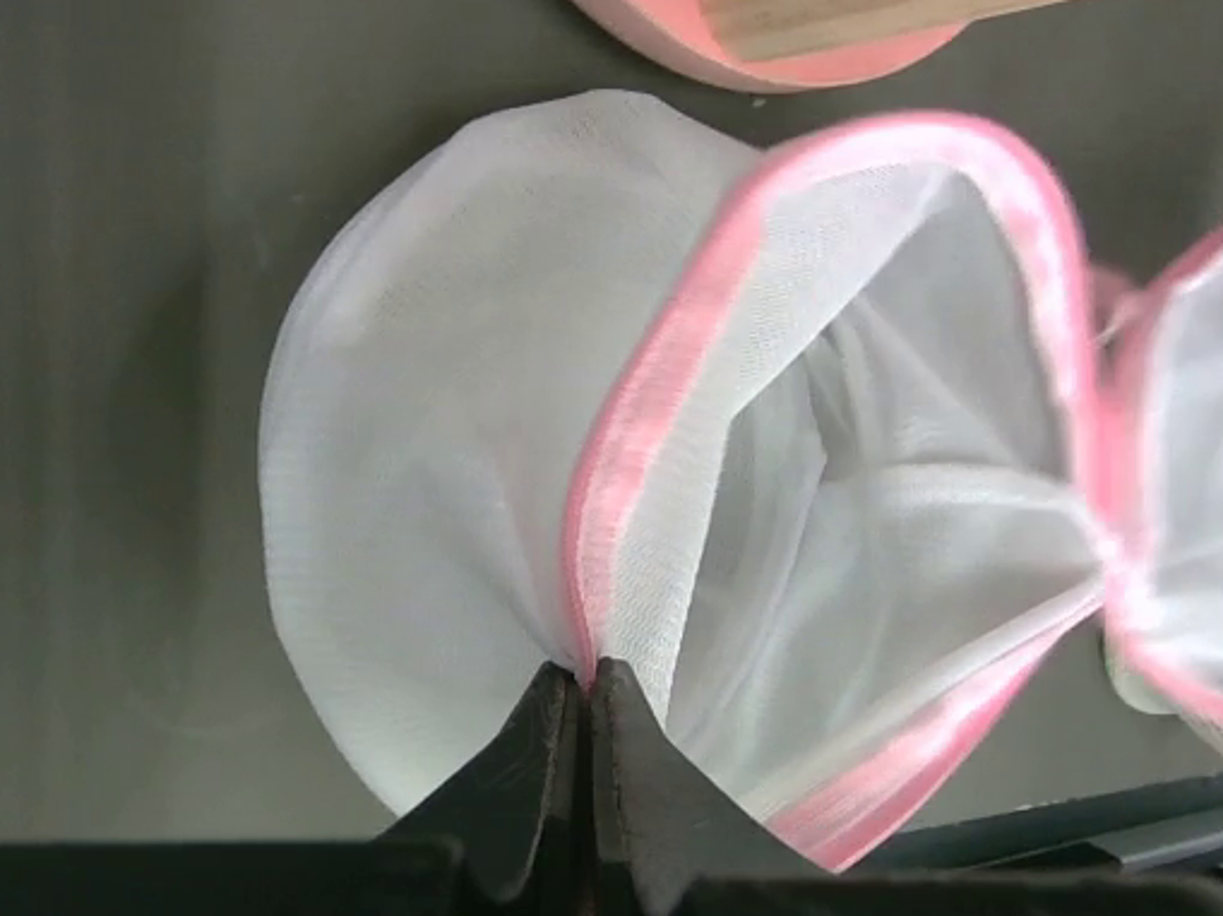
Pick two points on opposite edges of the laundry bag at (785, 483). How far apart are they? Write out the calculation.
Actual size: about 17.8 cm
Opposite edges: (260, 446), (1089, 505)
Size in the image = sqrt((1089 - 260)^2 + (505 - 446)^2) = 831 px
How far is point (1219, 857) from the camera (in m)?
0.515
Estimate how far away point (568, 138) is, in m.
0.188
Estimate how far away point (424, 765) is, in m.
0.168
